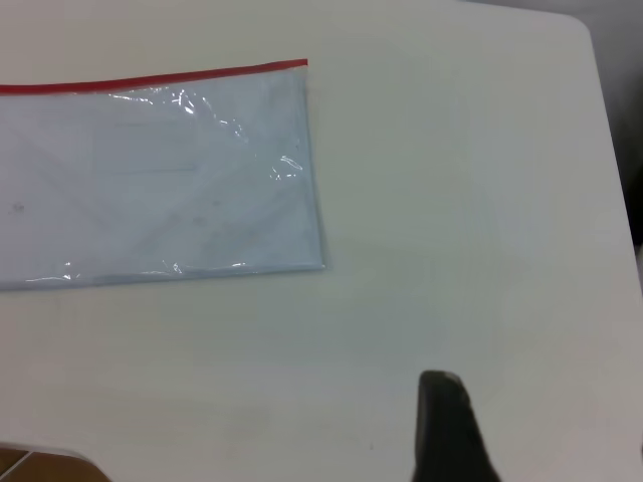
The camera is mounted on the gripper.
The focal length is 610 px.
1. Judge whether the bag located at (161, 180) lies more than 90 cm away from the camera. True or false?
False.
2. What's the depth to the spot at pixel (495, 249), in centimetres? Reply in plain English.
The range from the camera to the spot at pixel (495, 249) is 54.8 cm.
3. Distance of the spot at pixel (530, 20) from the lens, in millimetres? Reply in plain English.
The spot at pixel (530, 20) sits 704 mm from the camera.
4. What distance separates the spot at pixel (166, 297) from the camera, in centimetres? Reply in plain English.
The camera is separated from the spot at pixel (166, 297) by 50.6 cm.
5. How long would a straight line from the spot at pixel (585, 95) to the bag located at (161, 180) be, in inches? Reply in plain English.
The distance separating the spot at pixel (585, 95) and the bag located at (161, 180) is roughly 17.5 in.
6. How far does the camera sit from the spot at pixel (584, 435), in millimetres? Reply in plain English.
The z-distance from the camera to the spot at pixel (584, 435) is 470 mm.
